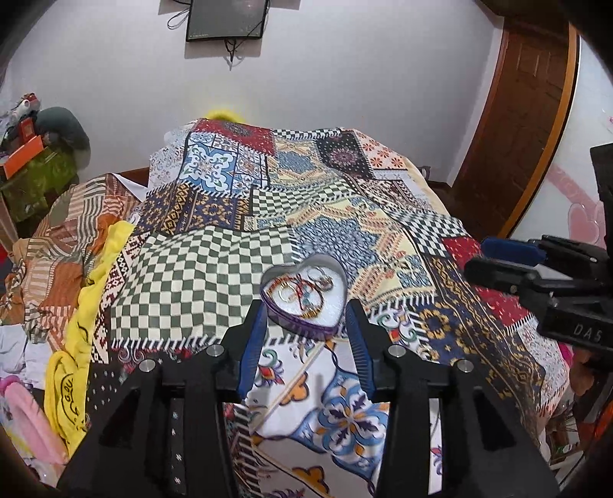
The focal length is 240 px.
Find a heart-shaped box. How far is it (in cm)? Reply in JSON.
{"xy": [290, 322], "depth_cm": 23.4}
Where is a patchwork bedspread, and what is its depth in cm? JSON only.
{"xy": [249, 199], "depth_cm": 46.1}
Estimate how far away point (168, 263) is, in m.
0.268
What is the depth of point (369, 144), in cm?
71.6
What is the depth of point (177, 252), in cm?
28.4
